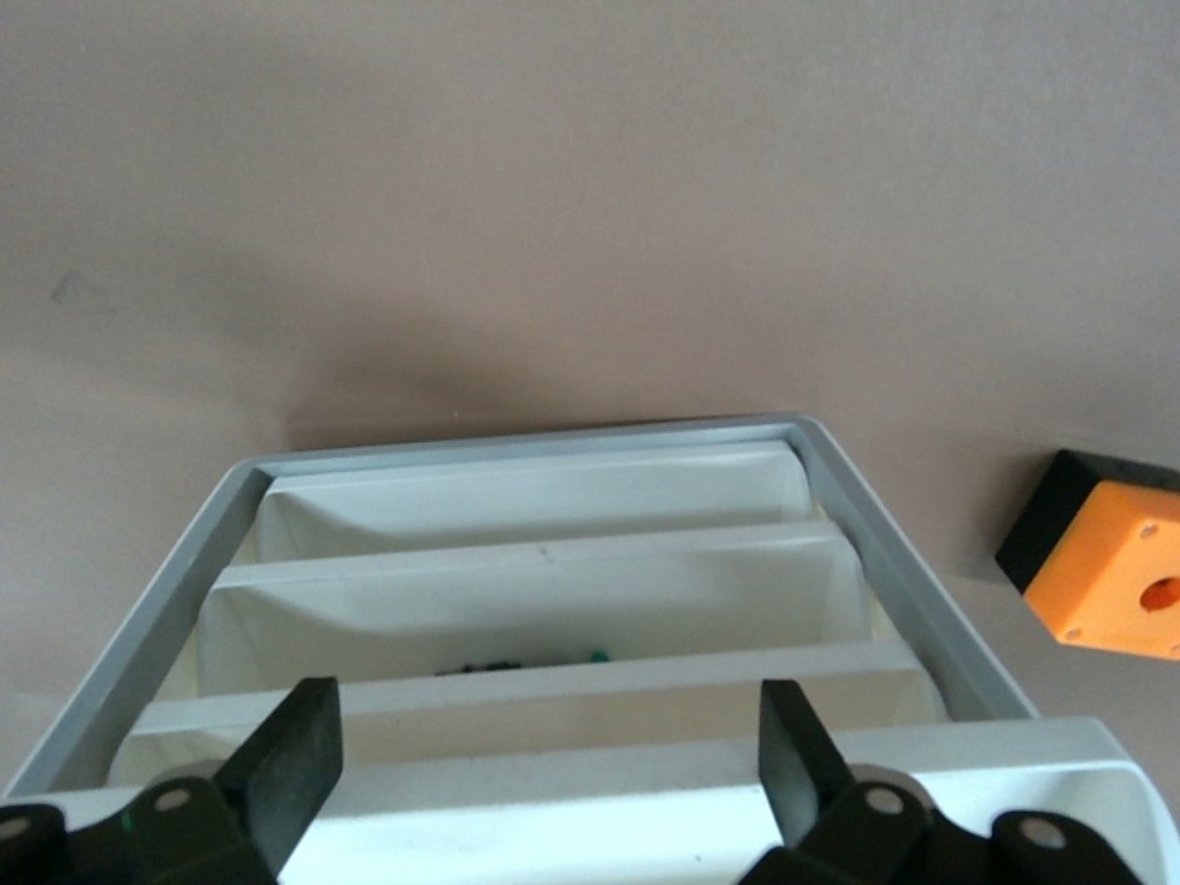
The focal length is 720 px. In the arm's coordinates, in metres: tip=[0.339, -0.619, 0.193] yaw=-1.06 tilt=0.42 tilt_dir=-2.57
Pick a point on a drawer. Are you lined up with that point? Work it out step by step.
Drawer: at (554, 802)
Going straight down, the gripper lands at: (560, 375)
Error right in the picture ≈ 0.001 m
Error up in the picture ≈ -0.009 m
Picture right, in the arm's axes = (cos(yaw), sin(yaw)) = (cos(-1.06), sin(-1.06)) = (0.489, -0.872)
Picture up, in the arm's axes = (-sin(yaw), cos(yaw)) = (0.872, 0.489)
Move = error right × picture right + error up × picture up = 0.001 × (0.489, -0.872) + (-0.009) × (0.872, 0.489) = (-0.007, -0.005) m
New position = tip + move = (0.339, -0.619) + (-0.007, -0.005) = (0.332, -0.624) m
Distance to move = √((-0.007)² + (-0.005)²) = 0.009 m
Lined up (within 0.02 m)? 0.009 < 0.02, so yes
